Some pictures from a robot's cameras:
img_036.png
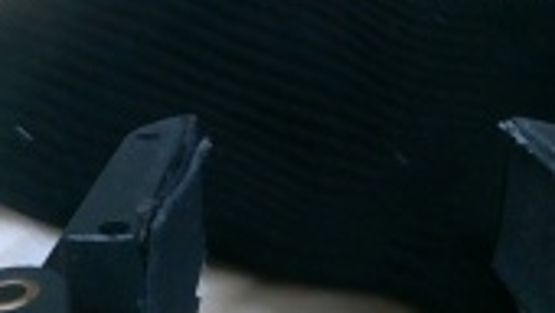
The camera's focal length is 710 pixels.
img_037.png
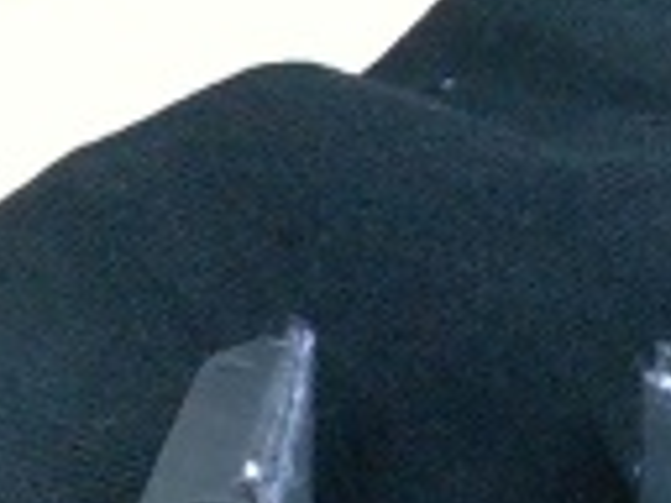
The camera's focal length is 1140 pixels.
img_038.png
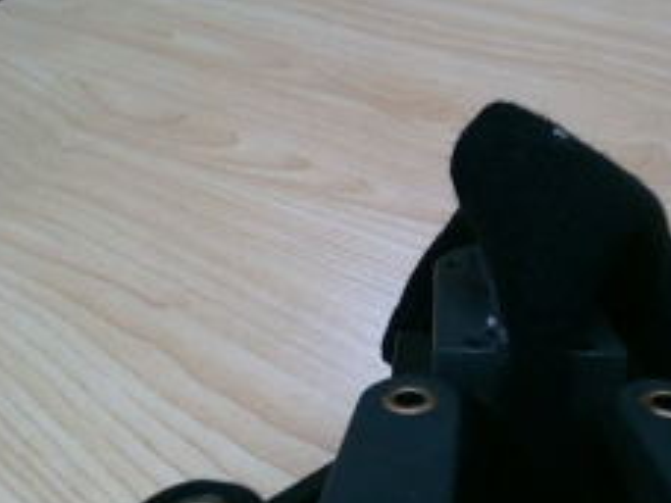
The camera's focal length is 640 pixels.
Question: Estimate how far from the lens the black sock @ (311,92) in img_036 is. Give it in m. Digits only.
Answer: 0.118

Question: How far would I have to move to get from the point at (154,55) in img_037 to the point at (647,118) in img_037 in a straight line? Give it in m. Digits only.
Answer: 0.064

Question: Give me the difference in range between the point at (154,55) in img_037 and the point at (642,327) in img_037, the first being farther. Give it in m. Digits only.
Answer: 0.044

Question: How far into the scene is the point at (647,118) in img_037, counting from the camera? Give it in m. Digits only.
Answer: 0.132

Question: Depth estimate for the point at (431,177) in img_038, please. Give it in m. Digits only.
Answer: 0.291

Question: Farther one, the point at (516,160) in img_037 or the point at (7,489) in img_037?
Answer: point at (516,160) in img_037

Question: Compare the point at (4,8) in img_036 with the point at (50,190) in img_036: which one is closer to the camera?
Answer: point at (50,190) in img_036

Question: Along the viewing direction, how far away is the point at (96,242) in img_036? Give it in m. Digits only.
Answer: 0.071

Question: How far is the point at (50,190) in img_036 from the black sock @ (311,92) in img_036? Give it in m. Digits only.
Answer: 0.047

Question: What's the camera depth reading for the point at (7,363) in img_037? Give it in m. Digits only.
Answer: 0.114

